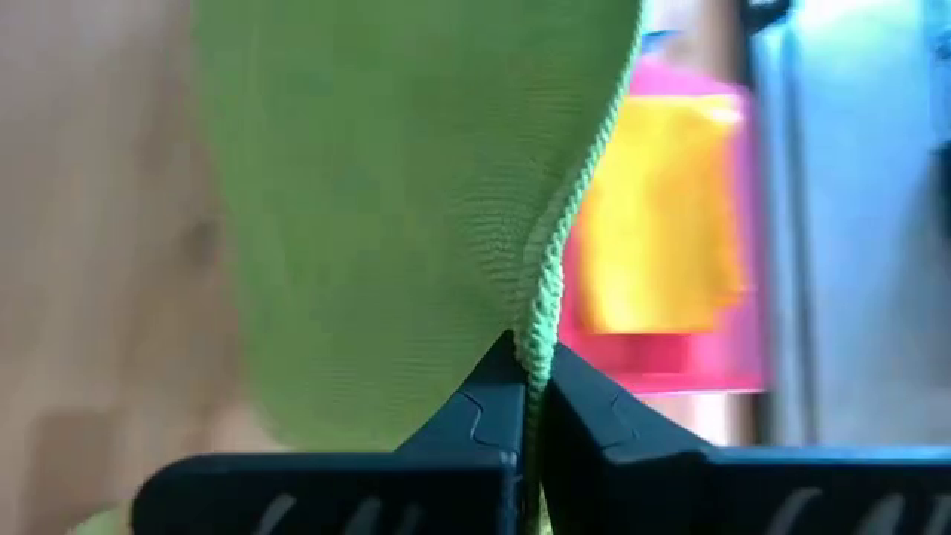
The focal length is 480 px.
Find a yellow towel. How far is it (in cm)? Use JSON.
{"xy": [661, 266], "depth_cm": 41.4}
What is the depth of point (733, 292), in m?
0.43
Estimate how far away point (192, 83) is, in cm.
31.0
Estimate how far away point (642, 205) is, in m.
0.42
